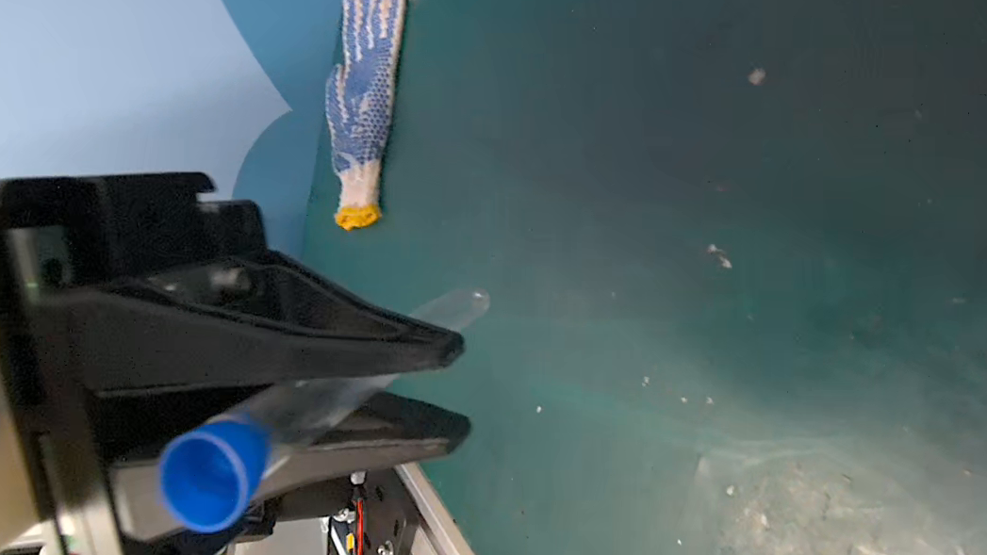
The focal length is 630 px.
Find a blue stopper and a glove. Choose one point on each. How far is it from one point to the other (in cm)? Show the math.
Blue stopper: at (210, 466), depth ≈ 11.2 cm
Glove: at (361, 89), depth ≈ 52.7 cm
Gap in the image plane ≈ 24.3 cm
Depth gap = 52.7 − 11.2 = 41.5 cm
Total distance = √(gap in the image plane² + depth gap²) = √(24.3² + 41.5²) = 48.1 cm
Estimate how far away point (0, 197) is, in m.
0.13
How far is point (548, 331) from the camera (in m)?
0.32
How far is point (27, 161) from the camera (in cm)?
57.1
